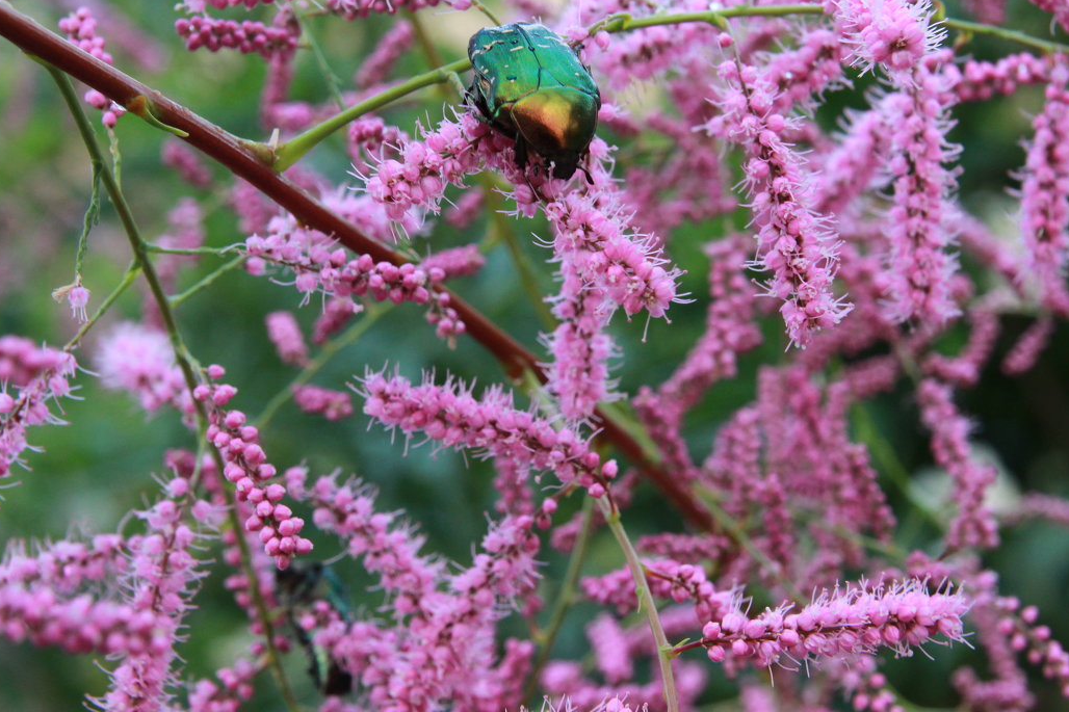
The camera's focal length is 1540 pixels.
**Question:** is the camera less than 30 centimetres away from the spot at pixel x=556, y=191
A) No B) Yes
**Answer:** B) Yes

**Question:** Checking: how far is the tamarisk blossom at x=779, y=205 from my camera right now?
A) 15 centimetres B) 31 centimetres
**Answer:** A) 15 centimetres

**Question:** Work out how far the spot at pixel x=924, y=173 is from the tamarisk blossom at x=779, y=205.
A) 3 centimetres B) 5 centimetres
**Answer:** A) 3 centimetres

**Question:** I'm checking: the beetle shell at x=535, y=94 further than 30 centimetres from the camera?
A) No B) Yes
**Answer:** A) No

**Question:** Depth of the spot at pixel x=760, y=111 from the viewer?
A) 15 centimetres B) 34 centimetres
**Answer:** A) 15 centimetres

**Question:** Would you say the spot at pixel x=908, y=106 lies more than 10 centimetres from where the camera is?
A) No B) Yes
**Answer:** B) Yes

